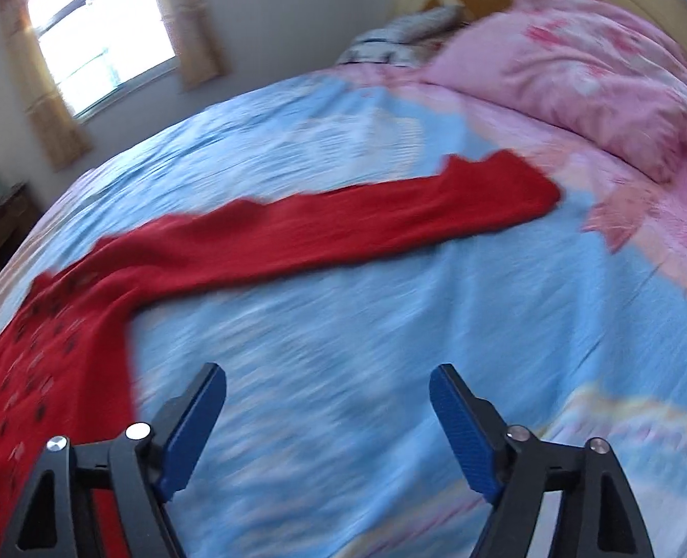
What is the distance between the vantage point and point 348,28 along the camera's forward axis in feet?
5.288

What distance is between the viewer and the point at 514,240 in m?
0.205

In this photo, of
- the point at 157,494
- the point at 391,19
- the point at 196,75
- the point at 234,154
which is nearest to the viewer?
the point at 157,494

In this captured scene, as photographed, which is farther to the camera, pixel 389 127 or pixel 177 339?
pixel 389 127

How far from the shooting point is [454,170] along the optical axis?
270 millimetres

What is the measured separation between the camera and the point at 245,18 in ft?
4.572

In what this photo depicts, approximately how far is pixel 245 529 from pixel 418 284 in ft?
0.575

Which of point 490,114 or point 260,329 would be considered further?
point 490,114

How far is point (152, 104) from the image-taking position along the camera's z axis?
1572mm

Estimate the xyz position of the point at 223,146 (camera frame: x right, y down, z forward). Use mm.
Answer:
(-229, -260, 540)

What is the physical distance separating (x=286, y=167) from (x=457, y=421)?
14.45 inches

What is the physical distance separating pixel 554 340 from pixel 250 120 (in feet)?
2.342

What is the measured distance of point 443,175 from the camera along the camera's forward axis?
0.884 feet

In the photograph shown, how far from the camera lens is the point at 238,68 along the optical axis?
5.253 ft

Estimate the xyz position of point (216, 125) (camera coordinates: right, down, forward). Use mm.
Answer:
(-348, -430, 747)

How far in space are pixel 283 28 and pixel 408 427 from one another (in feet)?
7.197

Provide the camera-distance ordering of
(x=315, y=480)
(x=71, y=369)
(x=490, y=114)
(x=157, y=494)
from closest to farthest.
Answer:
1. (x=157, y=494)
2. (x=315, y=480)
3. (x=71, y=369)
4. (x=490, y=114)

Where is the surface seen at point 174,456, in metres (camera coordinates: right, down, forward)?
(-0.041, 0.044, 0.060)

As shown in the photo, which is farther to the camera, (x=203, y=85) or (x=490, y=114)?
(x=203, y=85)

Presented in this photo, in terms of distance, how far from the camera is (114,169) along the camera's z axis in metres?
0.830

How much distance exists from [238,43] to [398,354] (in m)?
2.139

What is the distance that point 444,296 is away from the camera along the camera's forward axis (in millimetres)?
185

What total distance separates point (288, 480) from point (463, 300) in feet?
0.458
